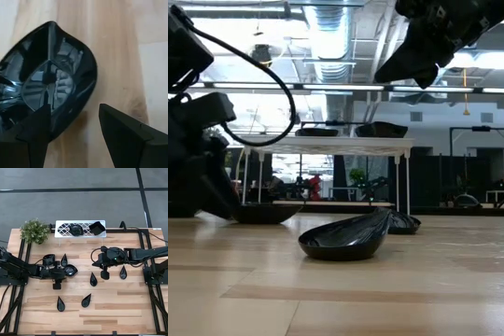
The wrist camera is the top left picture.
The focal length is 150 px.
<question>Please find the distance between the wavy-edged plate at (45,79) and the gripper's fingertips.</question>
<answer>about 42 mm</answer>
